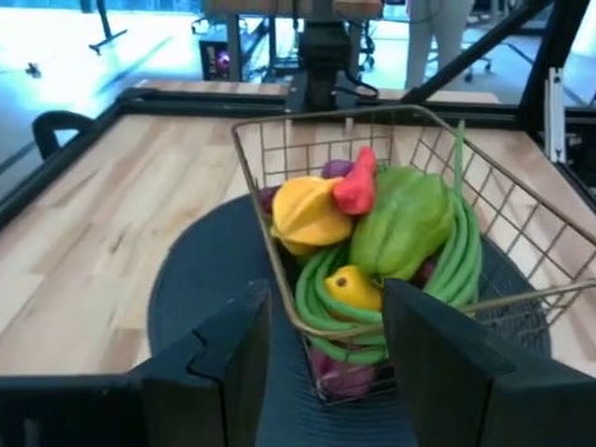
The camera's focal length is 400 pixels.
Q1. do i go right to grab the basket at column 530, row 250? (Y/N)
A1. Y.

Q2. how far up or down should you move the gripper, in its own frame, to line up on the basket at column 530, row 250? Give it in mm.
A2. Down 124 millimeters.

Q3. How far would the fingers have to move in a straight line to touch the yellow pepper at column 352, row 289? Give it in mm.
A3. 191 millimeters.

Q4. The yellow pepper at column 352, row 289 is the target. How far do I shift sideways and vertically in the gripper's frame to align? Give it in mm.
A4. Right 36 millimeters / down 88 millimeters.

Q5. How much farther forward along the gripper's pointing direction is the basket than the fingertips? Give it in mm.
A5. 323 millimeters.

